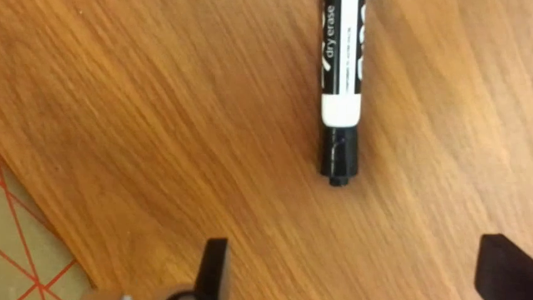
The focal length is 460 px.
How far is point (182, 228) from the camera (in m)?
0.24
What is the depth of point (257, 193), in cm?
23.3
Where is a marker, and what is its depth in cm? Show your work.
Location: (346, 104)
Endpoints: (321, 79), (361, 80)
Size in pixels = sqrt((361 - 321)^2 + (80 - 79)^2) = 40 px
Physical size: about 1.7 cm
Distance = focal length * physical size / size in pixels = 460 * 1.7 / 40 = 19.6 cm
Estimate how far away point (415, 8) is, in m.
0.20
